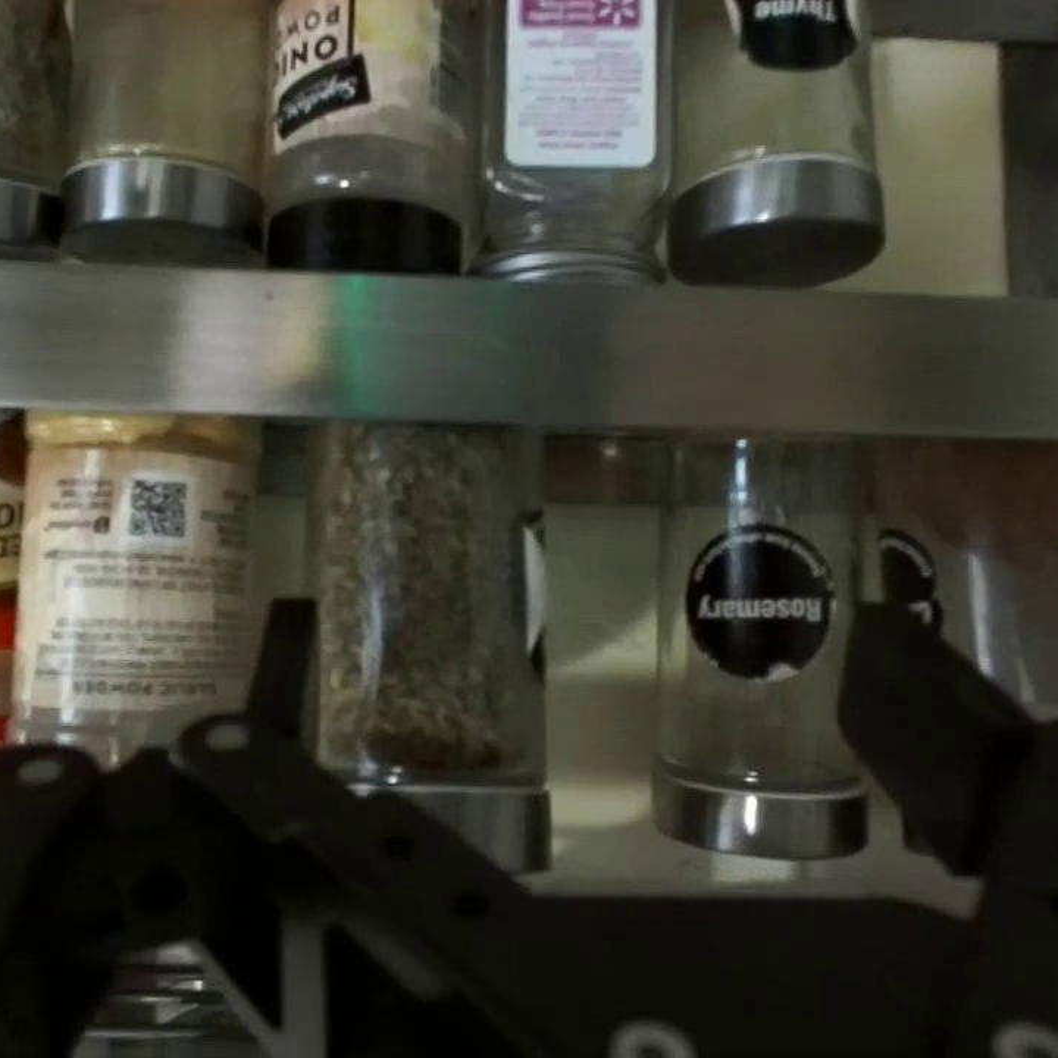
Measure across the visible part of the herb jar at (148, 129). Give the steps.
Real size ≈ 4.0 cm
Opposite edges: (74, 127), (262, 133)
Size in pixels = √((262 − 74)² + (133 − 127)²) = 188 px
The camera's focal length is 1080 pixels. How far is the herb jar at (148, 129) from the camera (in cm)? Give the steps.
Distance from the camera = focal length × real size / size in pixels = 1080 × 4.0 / 188 = 23.0 cm
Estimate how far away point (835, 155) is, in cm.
21.8
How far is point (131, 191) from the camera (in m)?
0.224
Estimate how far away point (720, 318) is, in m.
0.181
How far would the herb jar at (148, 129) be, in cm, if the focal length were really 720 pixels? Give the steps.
Distance from the camera = focal length × real size / size in pixels = 720 × 4.0 / 188 = 15.3 cm
